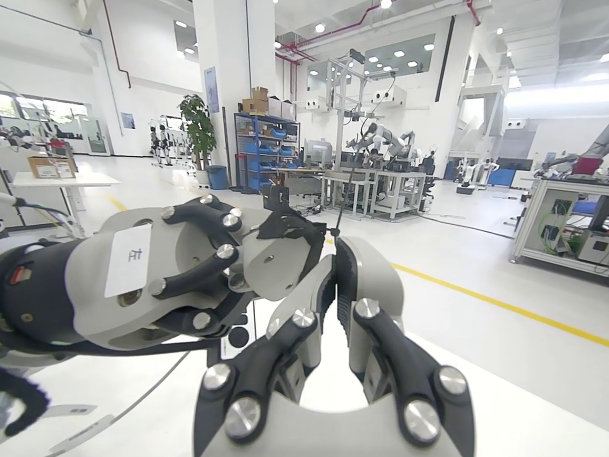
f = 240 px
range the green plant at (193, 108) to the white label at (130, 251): 5.7m
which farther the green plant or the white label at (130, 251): The green plant
